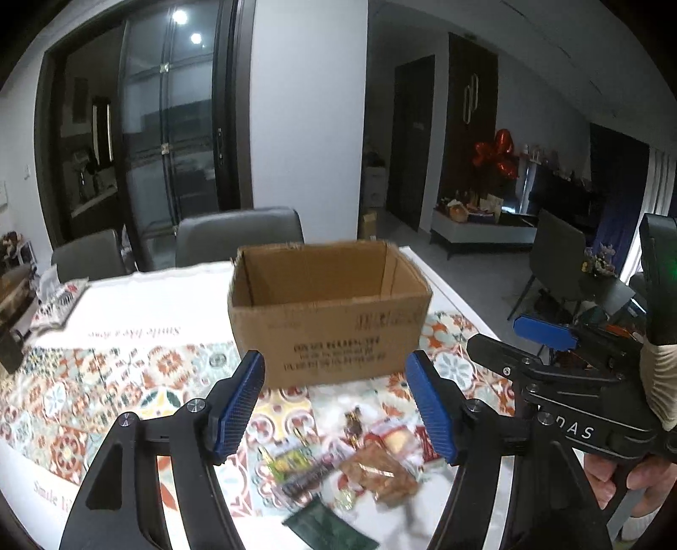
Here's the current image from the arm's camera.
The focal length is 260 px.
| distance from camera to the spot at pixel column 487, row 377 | 0.356 m |
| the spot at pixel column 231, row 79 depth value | 0.939 m |
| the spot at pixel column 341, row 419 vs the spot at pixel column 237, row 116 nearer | the spot at pixel column 341, row 419 |
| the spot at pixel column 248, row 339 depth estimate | 0.271 m |
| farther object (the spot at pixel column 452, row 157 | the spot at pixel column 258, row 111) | the spot at pixel column 452, row 157 |
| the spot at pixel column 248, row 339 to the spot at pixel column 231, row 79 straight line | 1.386 m |
